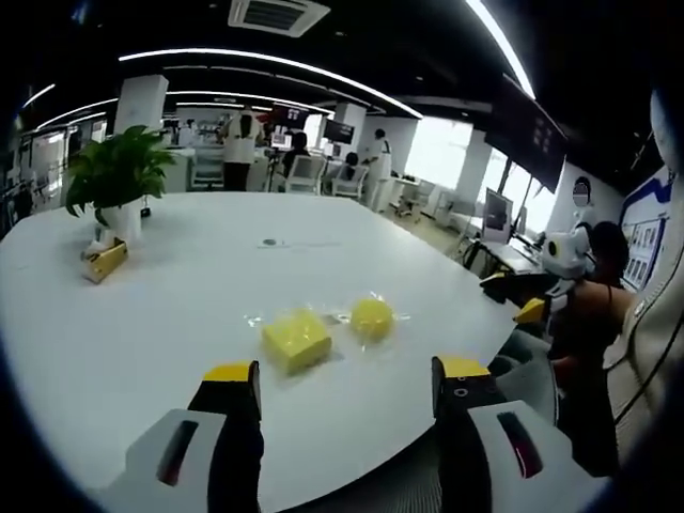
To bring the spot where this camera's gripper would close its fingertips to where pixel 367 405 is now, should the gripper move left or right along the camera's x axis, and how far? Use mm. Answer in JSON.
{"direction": "right", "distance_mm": 32}

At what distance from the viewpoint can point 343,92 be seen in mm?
4925

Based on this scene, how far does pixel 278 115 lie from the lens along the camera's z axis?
2844mm

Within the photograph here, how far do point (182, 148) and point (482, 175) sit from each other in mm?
6742

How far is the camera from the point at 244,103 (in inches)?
196.31

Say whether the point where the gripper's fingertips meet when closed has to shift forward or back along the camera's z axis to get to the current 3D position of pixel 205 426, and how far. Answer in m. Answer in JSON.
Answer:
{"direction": "back", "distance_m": 0.078}

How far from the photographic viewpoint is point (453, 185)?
4.605 m

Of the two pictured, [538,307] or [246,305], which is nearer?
[538,307]

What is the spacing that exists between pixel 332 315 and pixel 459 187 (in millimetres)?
5106

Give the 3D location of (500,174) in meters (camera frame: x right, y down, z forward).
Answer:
(3.244, -1.721, 3.727)

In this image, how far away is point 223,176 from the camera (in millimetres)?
2512

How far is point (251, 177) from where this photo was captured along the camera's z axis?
9.176ft

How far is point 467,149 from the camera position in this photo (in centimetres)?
421.4

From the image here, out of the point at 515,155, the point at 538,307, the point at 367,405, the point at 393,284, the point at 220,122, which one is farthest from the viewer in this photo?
the point at 220,122

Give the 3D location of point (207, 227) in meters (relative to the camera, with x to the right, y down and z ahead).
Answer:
(-0.447, -0.095, 0.628)

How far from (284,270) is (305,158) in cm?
235.8

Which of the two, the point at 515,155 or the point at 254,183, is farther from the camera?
the point at 254,183

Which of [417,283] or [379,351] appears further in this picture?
[417,283]

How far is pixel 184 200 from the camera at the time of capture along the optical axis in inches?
30.86

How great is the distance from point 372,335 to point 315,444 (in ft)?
0.750

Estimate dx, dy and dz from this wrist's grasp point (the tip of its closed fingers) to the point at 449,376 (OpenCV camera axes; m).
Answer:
(0.046, 0.000, -0.045)

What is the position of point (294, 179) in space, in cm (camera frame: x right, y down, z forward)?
(-64.2, -95.5, 262.8)

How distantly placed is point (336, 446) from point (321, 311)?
26.6 centimetres

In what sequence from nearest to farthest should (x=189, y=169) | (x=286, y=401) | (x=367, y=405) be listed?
(x=286, y=401), (x=367, y=405), (x=189, y=169)

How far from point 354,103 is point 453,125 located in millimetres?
3091

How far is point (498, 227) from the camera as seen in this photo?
3.037ft

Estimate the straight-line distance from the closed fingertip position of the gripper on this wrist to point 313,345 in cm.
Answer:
20.9
